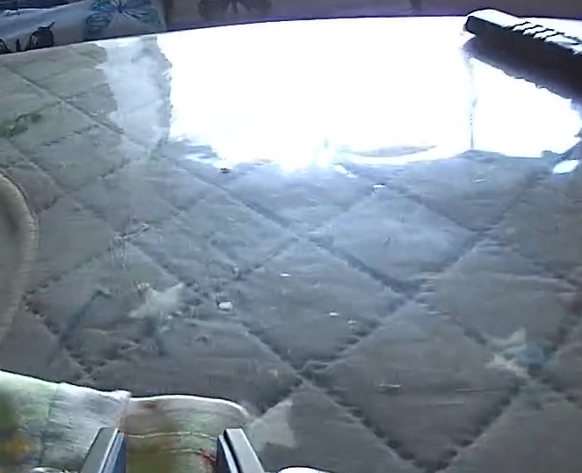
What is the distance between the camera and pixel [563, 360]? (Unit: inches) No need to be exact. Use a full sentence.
Measured from the camera, pixel [563, 360] is 8in away.
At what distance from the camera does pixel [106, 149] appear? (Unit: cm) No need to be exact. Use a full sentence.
Pixel [106, 149] has a depth from the camera of 35cm.
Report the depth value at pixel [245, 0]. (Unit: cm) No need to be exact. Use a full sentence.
Pixel [245, 0] lies at roughly 160cm from the camera.
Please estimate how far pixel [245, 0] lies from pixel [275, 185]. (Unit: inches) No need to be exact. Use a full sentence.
A straight line from pixel [245, 0] to pixel [275, 185] would be 56in long.
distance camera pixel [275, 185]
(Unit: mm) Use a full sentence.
The distance from the camera to pixel [275, 185] is 309mm.
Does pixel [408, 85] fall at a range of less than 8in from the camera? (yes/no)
no
